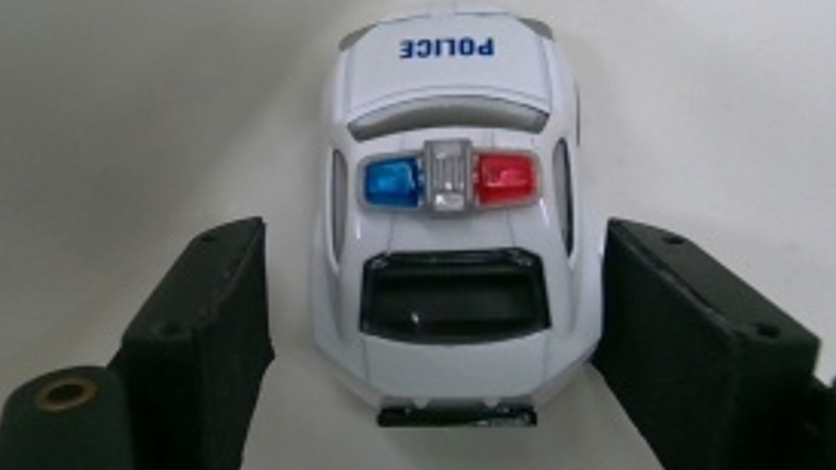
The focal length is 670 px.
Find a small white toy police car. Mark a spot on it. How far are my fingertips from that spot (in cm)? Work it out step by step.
Where the fingertips would meet: at (429, 270), depth ≈ 11.2 cm
Small white toy police car: at (456, 288), depth ≈ 8.3 cm
Forward = object depth - fingertip depth = 8.3 - 11.2 = -2.9 cm
Right of the fingertips ≈ 0.1 cm
Down from the fingertips ≈ 0.1 cm
Distance = √(forward² + right² + down²) = √((-2.9)² + 0.1² + 0.1²) = 2.9 cm
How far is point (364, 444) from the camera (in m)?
0.113
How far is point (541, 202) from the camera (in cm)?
8.2
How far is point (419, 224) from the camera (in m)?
0.083
